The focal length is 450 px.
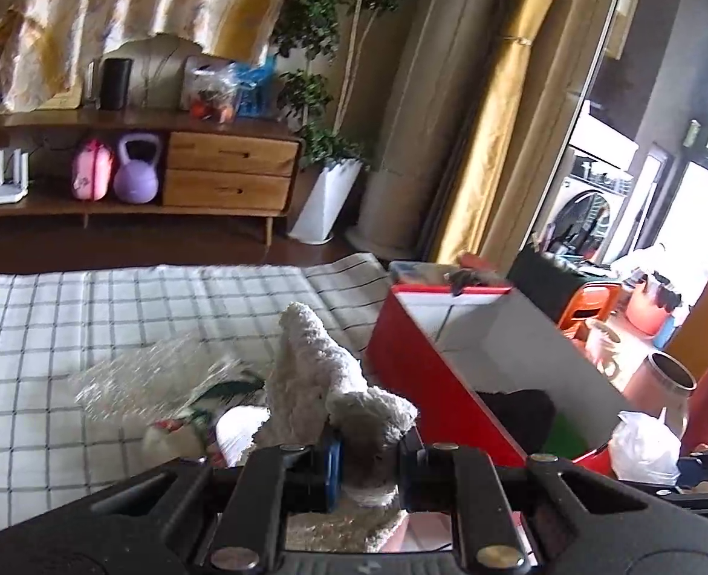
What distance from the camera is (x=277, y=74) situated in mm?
1817

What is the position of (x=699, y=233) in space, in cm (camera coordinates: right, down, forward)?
(232.2, -40.7, 239.0)

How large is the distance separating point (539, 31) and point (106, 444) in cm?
197.9

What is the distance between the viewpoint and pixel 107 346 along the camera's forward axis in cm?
47.0

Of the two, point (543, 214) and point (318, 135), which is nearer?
point (318, 135)

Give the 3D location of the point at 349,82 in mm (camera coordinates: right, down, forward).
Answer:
(-23, -879, 1803)

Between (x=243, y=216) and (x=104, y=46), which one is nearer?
(x=104, y=46)

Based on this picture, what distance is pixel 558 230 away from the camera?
80.84 inches

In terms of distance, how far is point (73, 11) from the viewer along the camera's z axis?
1208 mm

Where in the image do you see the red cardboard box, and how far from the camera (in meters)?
(433,378), 0.441 meters

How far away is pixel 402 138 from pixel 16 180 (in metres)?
1.632

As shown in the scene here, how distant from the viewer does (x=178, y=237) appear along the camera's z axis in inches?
69.16

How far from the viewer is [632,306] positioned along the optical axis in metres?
2.495

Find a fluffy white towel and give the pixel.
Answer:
(325, 373)

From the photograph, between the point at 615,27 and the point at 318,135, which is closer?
the point at 318,135

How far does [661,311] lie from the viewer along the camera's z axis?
231.7cm

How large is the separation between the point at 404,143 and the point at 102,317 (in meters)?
1.609

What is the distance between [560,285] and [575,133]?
152.4 cm

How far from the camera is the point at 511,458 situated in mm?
344
